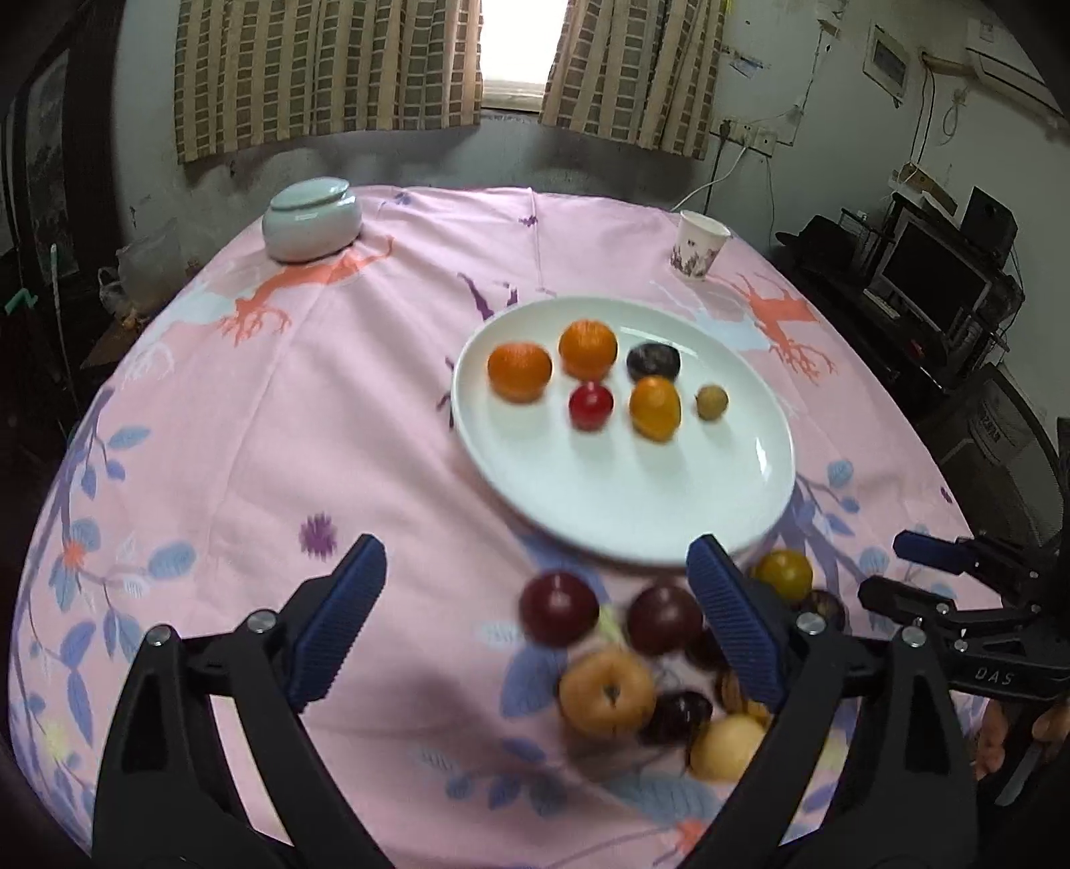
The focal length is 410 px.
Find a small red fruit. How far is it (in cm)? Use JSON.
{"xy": [590, 405], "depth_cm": 27.5}
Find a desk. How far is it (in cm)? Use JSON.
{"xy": [268, 415], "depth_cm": 26.1}
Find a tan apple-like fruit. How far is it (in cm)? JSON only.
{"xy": [607, 694], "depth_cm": 15.2}
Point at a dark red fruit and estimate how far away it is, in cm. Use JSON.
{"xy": [559, 607], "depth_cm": 17.6}
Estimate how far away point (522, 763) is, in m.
0.14
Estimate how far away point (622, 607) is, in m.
0.21
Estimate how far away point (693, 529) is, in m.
0.24
